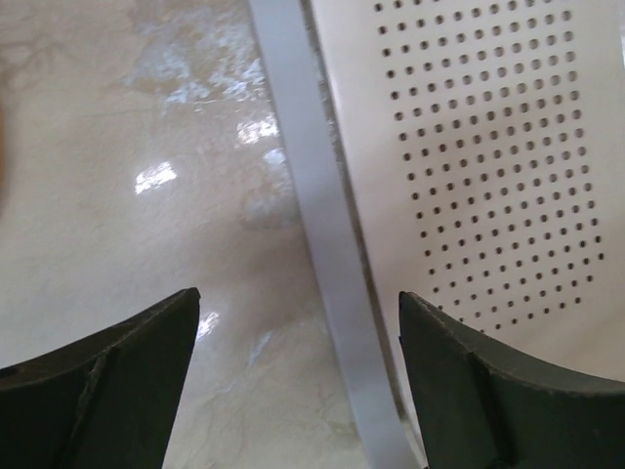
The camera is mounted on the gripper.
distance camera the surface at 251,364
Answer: 20.8 cm
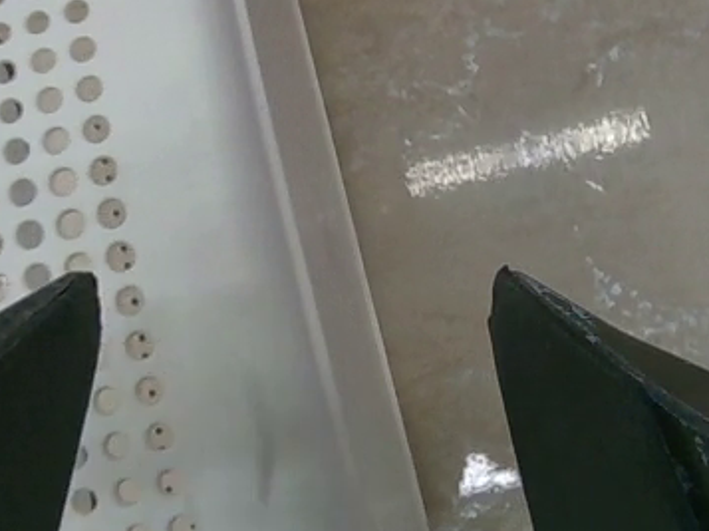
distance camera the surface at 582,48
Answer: 40.6 cm
